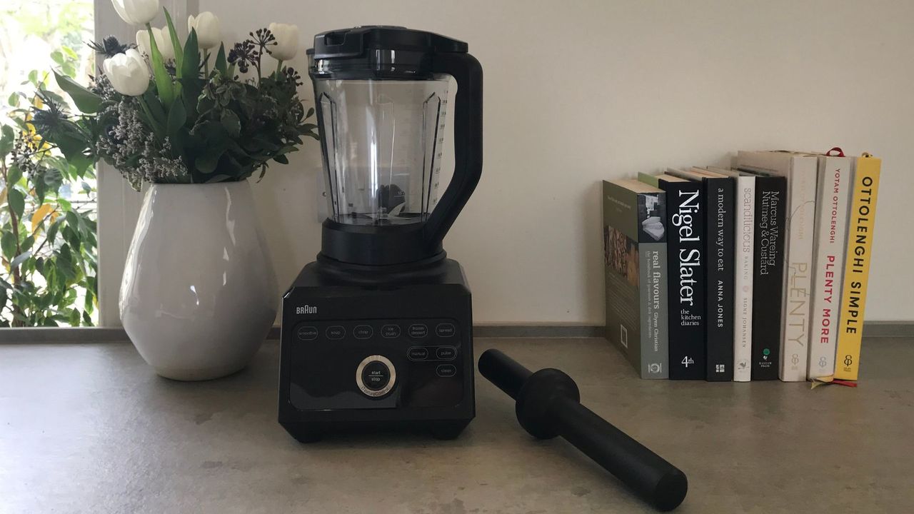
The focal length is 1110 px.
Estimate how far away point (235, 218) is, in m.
1.354
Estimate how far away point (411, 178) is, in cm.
136.2
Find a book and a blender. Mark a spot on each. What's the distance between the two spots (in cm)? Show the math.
Book: at (793, 251), depth ≈ 135.7 cm
Blender: at (385, 241), depth ≈ 122.5 cm
Offset across the image ≈ 49.1 cm
Depth offset = 135.7 - 122.5 = 13.2 cm
Distance = sqrt(offset across the image^2 + depth offset^2) = sqrt(49.1^2 + 13.2^2) = 50.8 cm
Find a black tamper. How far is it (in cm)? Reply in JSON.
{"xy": [583, 428], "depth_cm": 113.4}
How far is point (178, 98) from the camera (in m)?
1.284
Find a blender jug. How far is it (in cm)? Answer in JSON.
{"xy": [393, 140], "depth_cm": 135.3}
